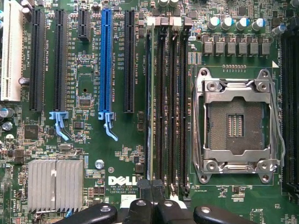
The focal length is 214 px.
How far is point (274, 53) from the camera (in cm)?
19.6
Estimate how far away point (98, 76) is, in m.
0.193
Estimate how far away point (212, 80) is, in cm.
18.9
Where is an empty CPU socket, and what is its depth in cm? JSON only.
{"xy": [236, 124], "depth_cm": 19.1}
